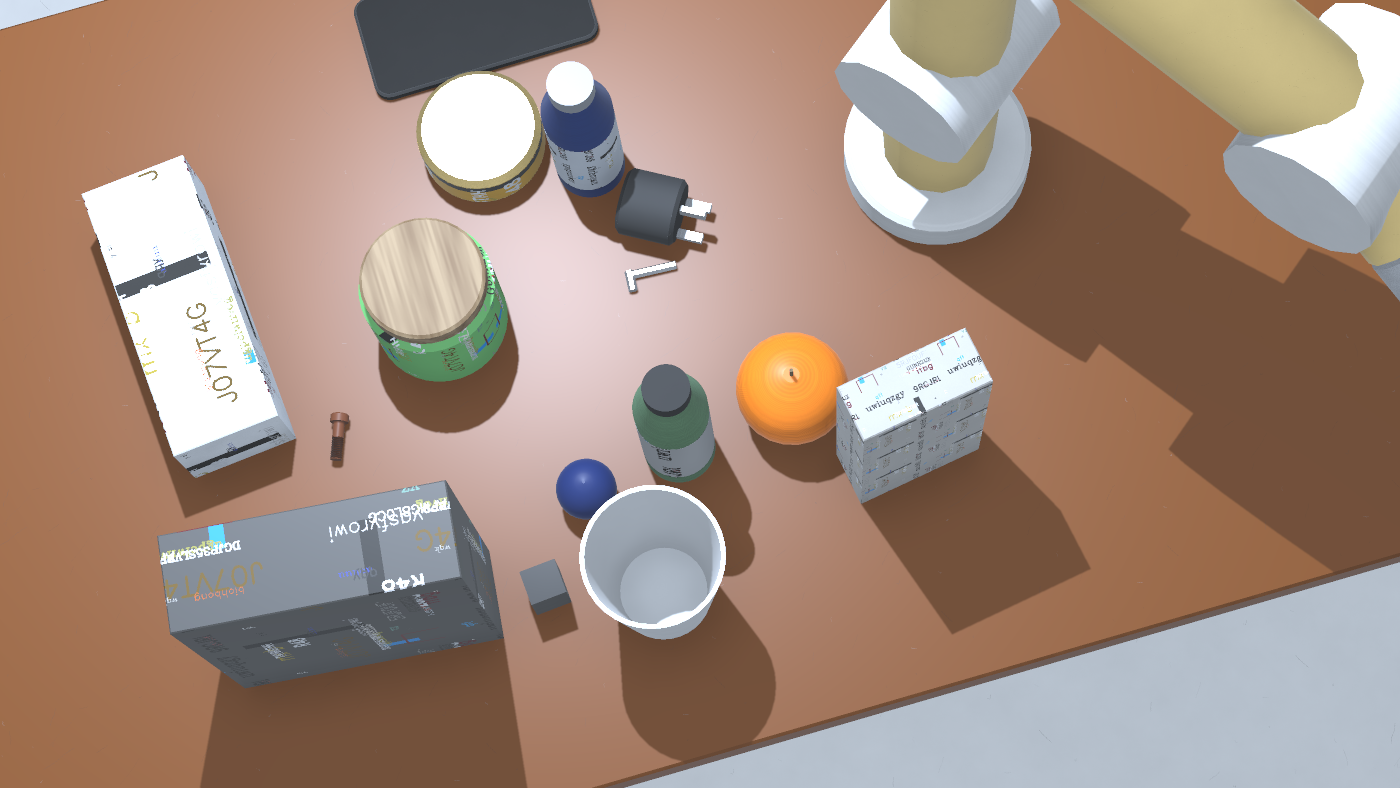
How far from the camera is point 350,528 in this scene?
1.513 metres

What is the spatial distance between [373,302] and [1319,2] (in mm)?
679

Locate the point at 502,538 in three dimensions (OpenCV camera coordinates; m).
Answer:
(-0.130, 0.095, 1.712)

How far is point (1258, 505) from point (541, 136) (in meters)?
0.536

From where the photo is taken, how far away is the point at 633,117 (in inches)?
70.36

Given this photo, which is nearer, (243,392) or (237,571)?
(237,571)

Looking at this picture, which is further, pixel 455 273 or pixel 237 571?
pixel 455 273

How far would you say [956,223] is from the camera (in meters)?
1.719

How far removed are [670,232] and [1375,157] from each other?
19.85 inches

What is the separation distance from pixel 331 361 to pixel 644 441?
0.245 meters

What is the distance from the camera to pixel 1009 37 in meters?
1.540

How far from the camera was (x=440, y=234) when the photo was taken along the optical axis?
5.479 feet

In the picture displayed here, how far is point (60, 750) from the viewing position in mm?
1690

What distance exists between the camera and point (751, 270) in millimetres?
1753

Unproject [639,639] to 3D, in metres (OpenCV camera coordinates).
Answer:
(-0.039, 0.160, 1.690)

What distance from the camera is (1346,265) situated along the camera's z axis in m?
1.733

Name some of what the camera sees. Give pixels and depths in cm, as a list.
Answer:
- bottle (582, 131): 166.6 cm
- cup (653, 560): 169.9 cm

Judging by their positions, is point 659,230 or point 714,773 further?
point 714,773
